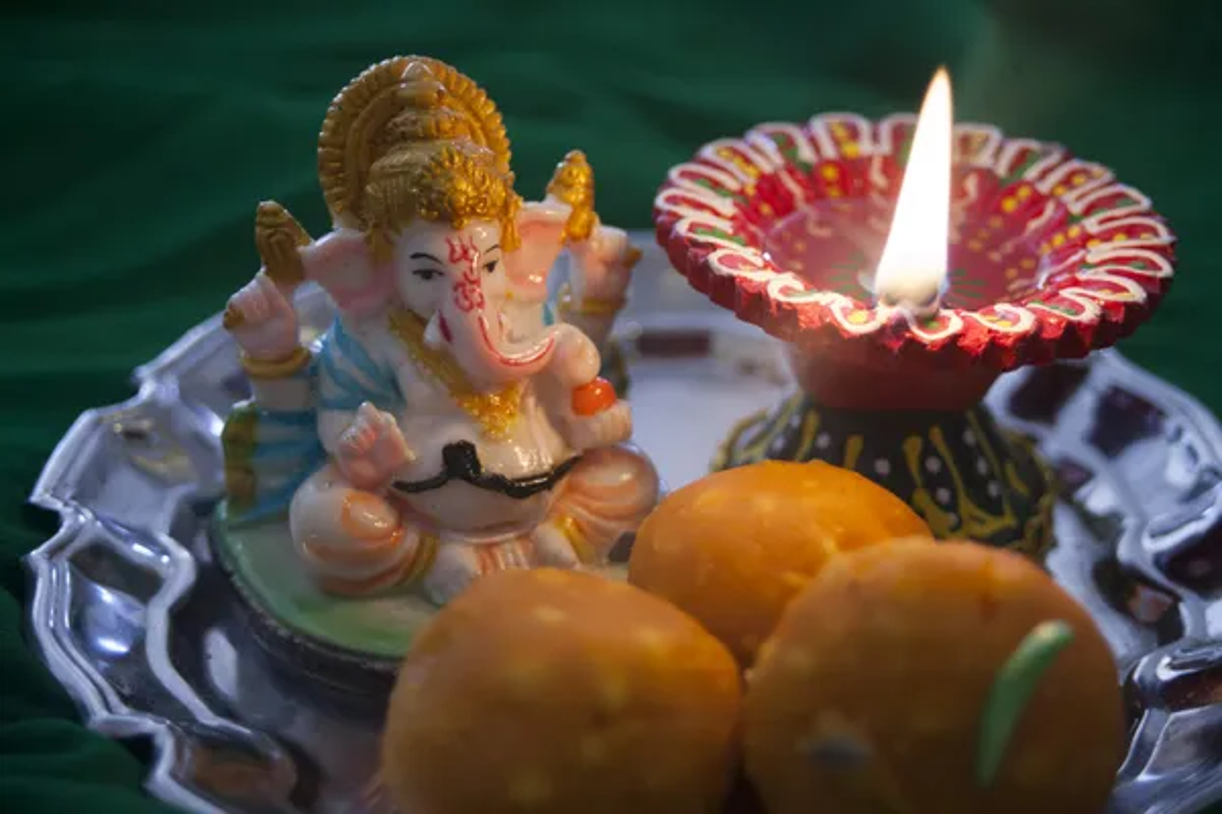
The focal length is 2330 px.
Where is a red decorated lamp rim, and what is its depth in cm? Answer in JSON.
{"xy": [866, 330], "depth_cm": 34.7}
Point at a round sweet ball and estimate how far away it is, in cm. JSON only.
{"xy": [758, 542], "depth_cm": 30.3}
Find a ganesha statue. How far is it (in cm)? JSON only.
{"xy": [436, 355], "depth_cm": 35.7}
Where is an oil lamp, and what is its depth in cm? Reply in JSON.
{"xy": [915, 292], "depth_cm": 35.3}
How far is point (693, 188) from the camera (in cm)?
38.9
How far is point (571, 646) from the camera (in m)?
0.286
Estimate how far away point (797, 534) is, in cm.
30.3
